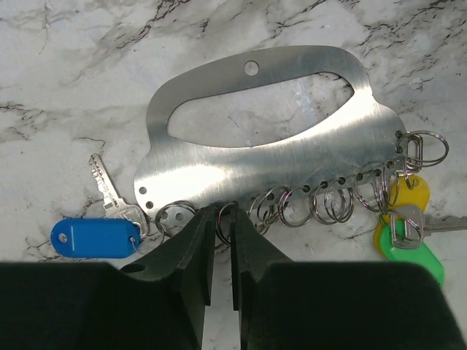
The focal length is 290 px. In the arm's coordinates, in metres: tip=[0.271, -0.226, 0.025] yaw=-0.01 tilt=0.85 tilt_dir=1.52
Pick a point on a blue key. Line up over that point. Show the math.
Blue key: at (75, 237)
Spot straight below the gripper: (223, 212)
Gap right in the image ~ -0.081 m
Gap up in the image ~ -0.014 m
Image right, in the arm's axes = (cos(yaw), sin(yaw)) = (cos(-0.01), sin(-0.01)) = (1.000, -0.010)
Image up, in the arm's axes = (-sin(yaw), cos(yaw)) = (0.010, 1.000)
Move = gap right * image right + gap up * image up = -0.081 * (1.000, -0.010) + (-0.014) * (0.010, 1.000) = (-0.081, -0.013) m
New position = tip + move = (0.271, -0.226) + (-0.081, -0.013) = (0.190, -0.239) m
Distance to move = sqrt((-0.081)**2 + (-0.013)**2) = 0.082 m
Lined up to begin with (within 0.02 m)? 0.082 >= 0.02, so no
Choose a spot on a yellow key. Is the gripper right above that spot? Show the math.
Yellow key: at (417, 196)
Spot straight below the gripper: (223, 212)
Gap right in the image ~ 0.109 m
Gap up in the image ~ 0.007 m
Image right, in the arm's axes = (cos(yaw), sin(yaw)) = (cos(-0.01), sin(-0.01)) = (1.000, -0.010)
Image up, in the arm's axes = (-sin(yaw), cos(yaw)) = (0.010, 1.000)
Move = gap right * image right + gap up * image up = 0.109 * (1.000, -0.010) + 0.007 * (0.010, 1.000) = (0.109, 0.006) m
New position = tip + move = (0.271, -0.226) + (0.109, 0.006) = (0.380, -0.220) m
Distance to move = sqrt(0.109**2 + 0.006**2) = 0.109 m
Lined up (within 0.02 m)? 0.109 >= 0.02, so no
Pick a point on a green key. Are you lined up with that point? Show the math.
Green key: at (420, 255)
Spot straight below the gripper: (223, 212)
Gap right in the image ~ 0.109 m
Gap up in the image ~ -0.025 m
Image right, in the arm's axes = (cos(yaw), sin(yaw)) = (cos(-0.01), sin(-0.01)) = (1.000, -0.010)
Image up, in the arm's axes = (-sin(yaw), cos(yaw)) = (0.010, 1.000)
Move = gap right * image right + gap up * image up = 0.109 * (1.000, -0.010) + (-0.025) * (0.010, 1.000) = (0.109, -0.026) m
New position = tip + move = (0.271, -0.226) + (0.109, -0.026) = (0.380, -0.252) m
Distance to move = sqrt(0.109**2 + (-0.026)**2) = 0.112 m
Lined up (within 0.02 m)? 0.112 >= 0.02, so no
